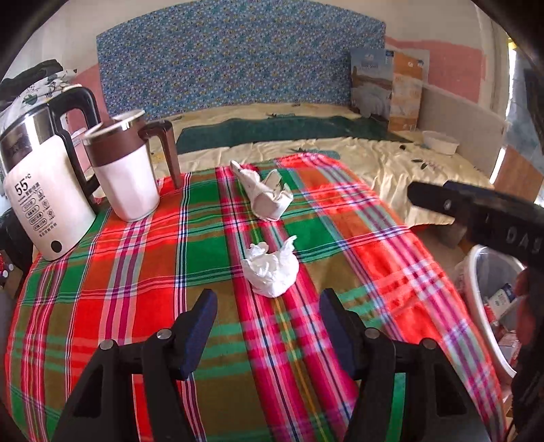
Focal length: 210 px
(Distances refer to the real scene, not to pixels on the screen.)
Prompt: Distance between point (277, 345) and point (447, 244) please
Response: Just about 1199 mm.

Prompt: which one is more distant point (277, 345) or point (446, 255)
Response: Point (446, 255).

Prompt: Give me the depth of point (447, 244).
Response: Roughly 838 mm from the viewpoint.

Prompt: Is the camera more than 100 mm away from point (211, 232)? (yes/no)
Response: Yes.

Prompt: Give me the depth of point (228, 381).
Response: Roughly 116 mm.

